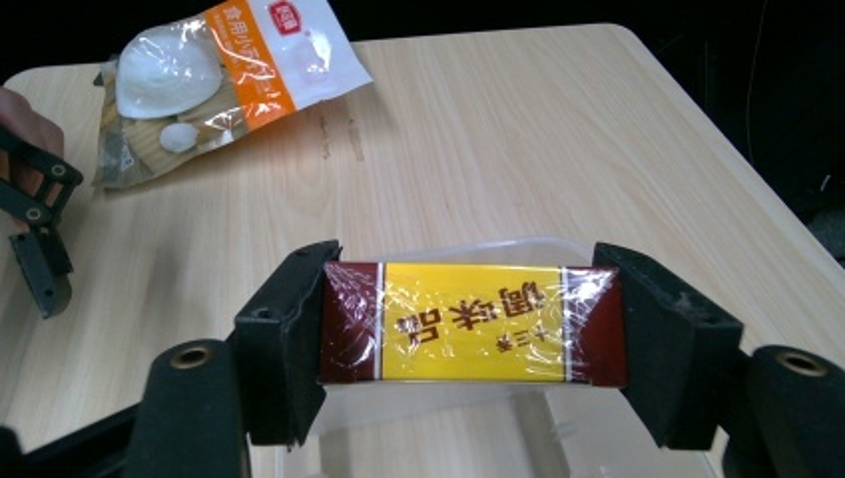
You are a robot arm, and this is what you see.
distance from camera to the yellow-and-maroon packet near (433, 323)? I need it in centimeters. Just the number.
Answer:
8.0
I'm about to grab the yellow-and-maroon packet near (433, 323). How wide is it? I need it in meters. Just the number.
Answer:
0.021
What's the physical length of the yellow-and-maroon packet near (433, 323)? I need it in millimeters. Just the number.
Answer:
57
